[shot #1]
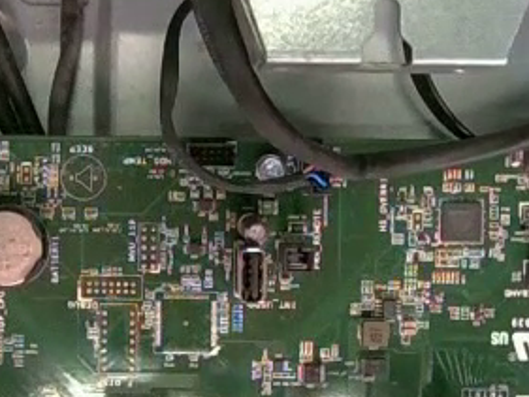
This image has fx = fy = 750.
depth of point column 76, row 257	198 mm
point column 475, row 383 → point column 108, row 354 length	100 mm
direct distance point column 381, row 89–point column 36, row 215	104 mm
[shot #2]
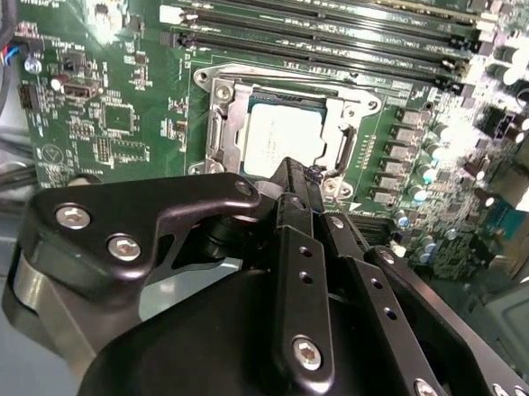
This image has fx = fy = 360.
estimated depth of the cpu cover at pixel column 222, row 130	199 mm
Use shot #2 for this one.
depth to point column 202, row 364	60 mm
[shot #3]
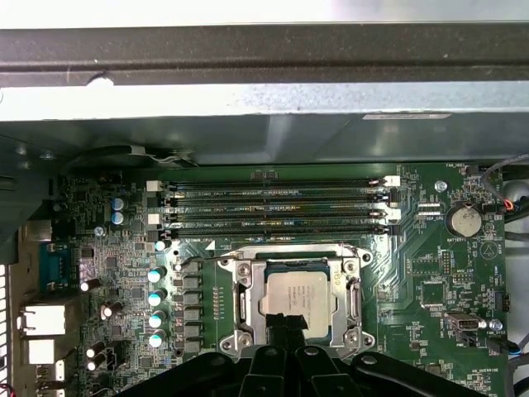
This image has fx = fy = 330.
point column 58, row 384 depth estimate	199 mm
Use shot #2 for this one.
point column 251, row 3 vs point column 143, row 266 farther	point column 251, row 3
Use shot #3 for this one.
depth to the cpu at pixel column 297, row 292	208 mm
